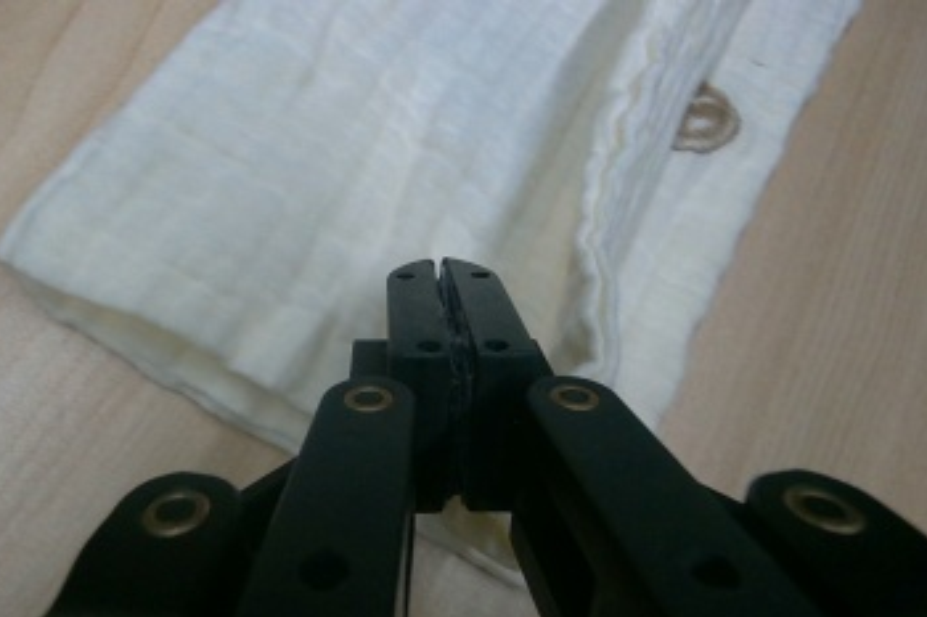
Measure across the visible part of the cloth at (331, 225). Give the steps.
True size ~ 17.5 cm
Endpoints: (11, 225), (742, 225)
Size in pixels = 742 - 11 = 731 px
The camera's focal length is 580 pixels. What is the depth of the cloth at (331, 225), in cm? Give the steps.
Distance = focal length * true size / size in pixels = 580 * 17.5 / 731 = 13.9 cm
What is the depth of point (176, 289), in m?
0.12
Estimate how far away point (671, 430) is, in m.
0.13
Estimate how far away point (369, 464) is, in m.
0.06
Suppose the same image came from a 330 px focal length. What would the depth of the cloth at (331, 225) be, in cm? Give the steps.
Distance = focal length * true size / size in pixels = 330 * 17.5 / 731 = 7.9 cm
